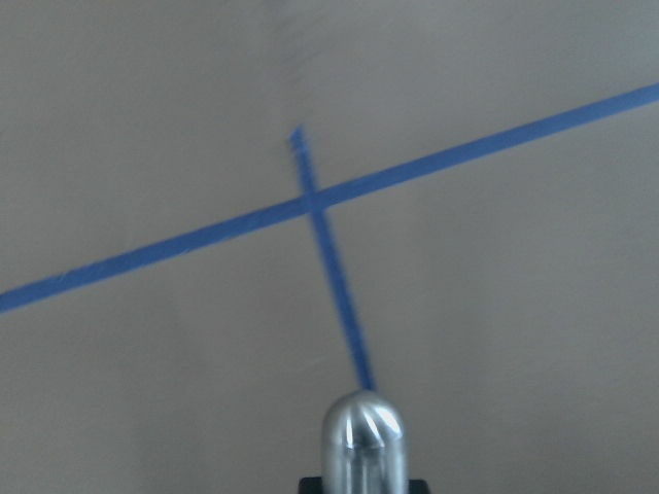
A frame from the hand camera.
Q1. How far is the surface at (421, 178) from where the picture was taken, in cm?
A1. 26.5 centimeters

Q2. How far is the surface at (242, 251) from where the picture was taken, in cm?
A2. 25.4 centimeters

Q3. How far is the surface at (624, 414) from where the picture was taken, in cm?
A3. 27.3 centimeters

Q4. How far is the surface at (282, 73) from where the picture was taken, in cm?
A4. 25.9 centimeters

